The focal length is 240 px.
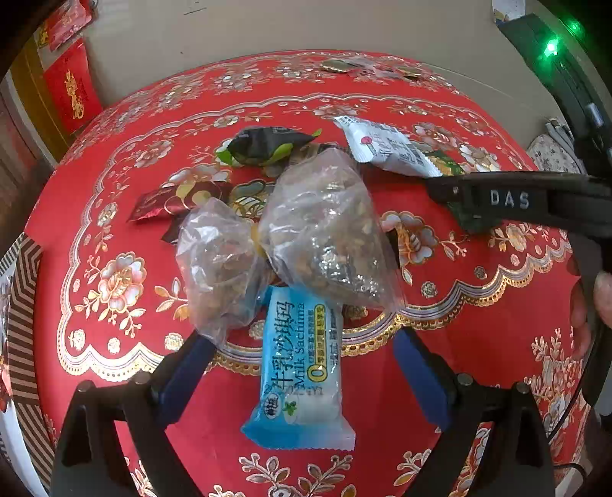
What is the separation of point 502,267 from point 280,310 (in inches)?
6.50

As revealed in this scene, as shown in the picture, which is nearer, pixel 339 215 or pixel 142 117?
pixel 339 215

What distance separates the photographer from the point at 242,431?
0.079 m

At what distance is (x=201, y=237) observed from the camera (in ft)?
0.326

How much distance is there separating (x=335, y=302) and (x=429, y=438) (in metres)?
0.096

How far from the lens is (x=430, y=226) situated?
14.6cm

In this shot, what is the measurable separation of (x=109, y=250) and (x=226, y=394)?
14.2 cm

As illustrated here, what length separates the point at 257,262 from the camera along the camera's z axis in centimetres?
10.1

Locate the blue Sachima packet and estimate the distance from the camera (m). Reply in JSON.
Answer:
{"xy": [301, 367], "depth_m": 0.090}

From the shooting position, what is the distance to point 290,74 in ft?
0.909

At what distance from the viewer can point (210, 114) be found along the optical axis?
22.1 cm

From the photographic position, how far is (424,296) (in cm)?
12.4

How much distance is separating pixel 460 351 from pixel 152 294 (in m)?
0.191

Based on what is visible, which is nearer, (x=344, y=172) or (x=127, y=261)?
(x=344, y=172)

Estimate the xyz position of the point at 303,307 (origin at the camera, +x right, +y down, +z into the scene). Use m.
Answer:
(0.001, 0.020, 0.105)

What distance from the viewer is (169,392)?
2.51 inches

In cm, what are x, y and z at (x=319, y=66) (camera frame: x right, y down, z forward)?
(2.9, -33.8, 29.8)

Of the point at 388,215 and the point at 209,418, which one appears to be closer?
the point at 209,418
